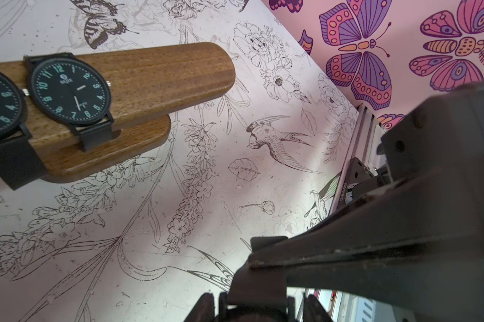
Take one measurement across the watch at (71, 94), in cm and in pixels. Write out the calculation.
Real size: about 4.2 cm
Edge pixels: (49, 117), (95, 69)
Apparent size = sqrt((95 - 49)^2 + (117 - 69)^2) = 66 px
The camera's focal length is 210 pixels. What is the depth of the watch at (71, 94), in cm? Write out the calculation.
Distance from the camera = focal length * real size / apparent size = 210 * 4.2 / 66 = 13.4 cm
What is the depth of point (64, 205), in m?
0.187
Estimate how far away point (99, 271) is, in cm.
18.4
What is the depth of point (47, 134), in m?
0.132
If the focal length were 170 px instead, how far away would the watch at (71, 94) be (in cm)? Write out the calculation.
Distance from the camera = focal length * real size / apparent size = 170 * 4.2 / 66 = 10.8 cm
